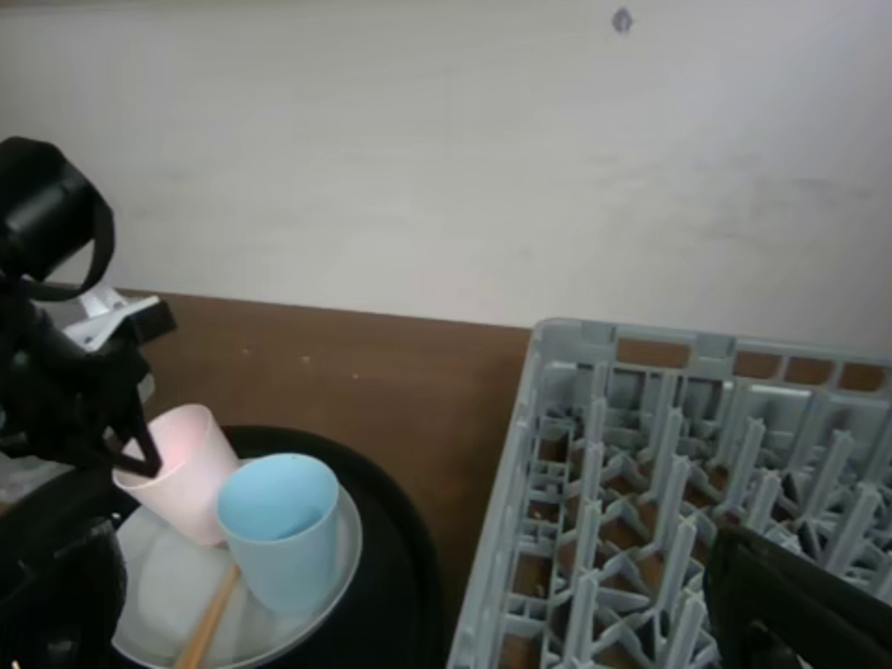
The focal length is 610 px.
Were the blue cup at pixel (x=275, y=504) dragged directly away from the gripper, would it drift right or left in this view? left
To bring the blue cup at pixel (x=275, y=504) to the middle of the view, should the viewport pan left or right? left
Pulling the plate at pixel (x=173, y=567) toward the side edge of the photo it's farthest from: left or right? right
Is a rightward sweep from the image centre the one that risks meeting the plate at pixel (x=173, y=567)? no
